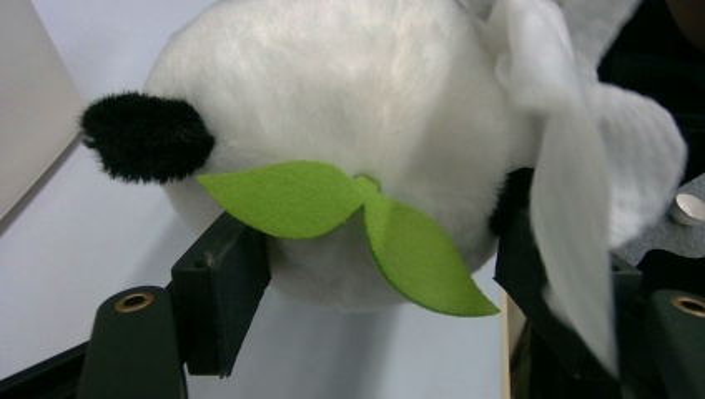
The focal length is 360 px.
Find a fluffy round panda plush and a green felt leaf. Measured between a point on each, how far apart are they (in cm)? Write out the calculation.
Fluffy round panda plush: at (361, 110), depth: about 8.7 cm
Green felt leaf: at (295, 197), depth: about 7.0 cm
Difference across the image: about 2.5 cm
Depth difference = 8.7 - 7.0 = 1.7 cm
Straight-line distance = sqrt(difference across the image^2 + depth difference^2) = sqrt(2.5^2 + 1.7^2) = 3.0 cm
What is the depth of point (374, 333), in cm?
20.2
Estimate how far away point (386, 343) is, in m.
0.200
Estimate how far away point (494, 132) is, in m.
0.074
